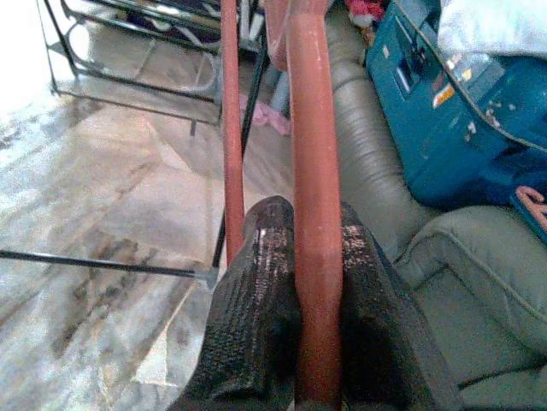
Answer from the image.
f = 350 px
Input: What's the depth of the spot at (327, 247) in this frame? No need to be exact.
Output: 0.06 metres
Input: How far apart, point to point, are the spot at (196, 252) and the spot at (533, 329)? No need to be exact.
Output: 0.73 metres
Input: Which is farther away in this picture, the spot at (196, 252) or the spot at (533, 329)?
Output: the spot at (196, 252)
